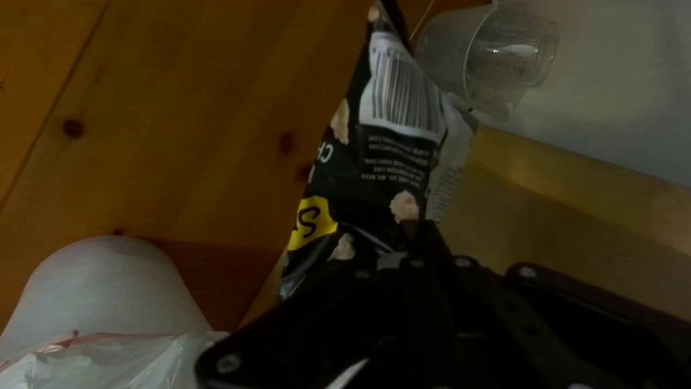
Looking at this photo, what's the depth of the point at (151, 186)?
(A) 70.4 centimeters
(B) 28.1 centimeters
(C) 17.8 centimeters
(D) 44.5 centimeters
D
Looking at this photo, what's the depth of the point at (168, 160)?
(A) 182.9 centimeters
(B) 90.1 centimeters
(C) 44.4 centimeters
C
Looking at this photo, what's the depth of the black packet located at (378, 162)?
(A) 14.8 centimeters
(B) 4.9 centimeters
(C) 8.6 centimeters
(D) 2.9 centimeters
A
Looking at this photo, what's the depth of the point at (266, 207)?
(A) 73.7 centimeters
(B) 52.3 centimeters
B
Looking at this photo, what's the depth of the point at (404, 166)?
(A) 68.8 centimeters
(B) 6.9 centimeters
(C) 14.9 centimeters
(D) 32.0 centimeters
C
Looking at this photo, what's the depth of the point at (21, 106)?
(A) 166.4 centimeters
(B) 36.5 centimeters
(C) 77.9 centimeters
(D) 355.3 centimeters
B
